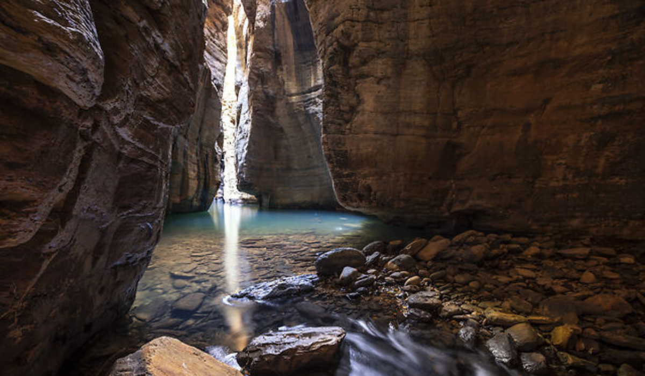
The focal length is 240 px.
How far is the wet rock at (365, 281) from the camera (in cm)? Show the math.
Edge pixels: (353, 283), (375, 280)
Physical size ~ 33.5 cm
Size in the image = sqrt((375 - 353)**2 + (283 - 280)**2) = 22 px
Distance from the camera = focal length * physical size / size in the image = 240 * 33.5 / 22 = 365.5 cm
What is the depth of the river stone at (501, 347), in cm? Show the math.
Edge pixels: (494, 335), (514, 364)
Physical size ~ 32.1 cm
Size in the image = sqrt((514 - 494)**2 + (364 - 335)**2) = 35 px
Distance from the camera = focal length * physical size / size in the image = 240 * 32.1 / 35 = 220.1 cm
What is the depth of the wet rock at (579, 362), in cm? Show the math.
Edge pixels: (557, 356), (597, 370)
Physical size ~ 35.0 cm
Size in the image = sqrt((597 - 557)**2 + (370 - 356)**2) = 42 px
Distance from the camera = focal length * physical size / size in the image = 240 * 35.0 / 42 = 200.0 cm
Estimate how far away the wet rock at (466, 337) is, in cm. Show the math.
Edge pixels: (468, 326), (468, 346)
Physical size ~ 20.0 cm
Size in the image = 346 - 326 = 20 px
Distance from the camera = focal length * physical size / size in the image = 240 * 20.0 / 20 = 240.0 cm
